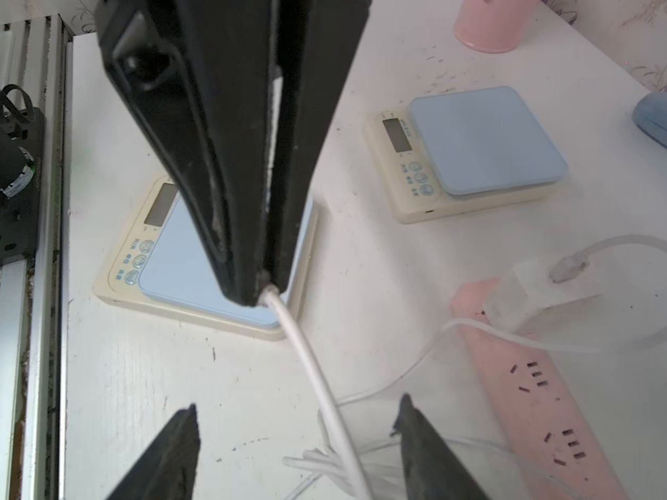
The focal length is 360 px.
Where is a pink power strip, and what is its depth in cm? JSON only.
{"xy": [551, 436], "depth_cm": 23.9}
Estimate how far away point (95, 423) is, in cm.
27.3
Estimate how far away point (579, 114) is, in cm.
43.5
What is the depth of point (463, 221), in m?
0.36
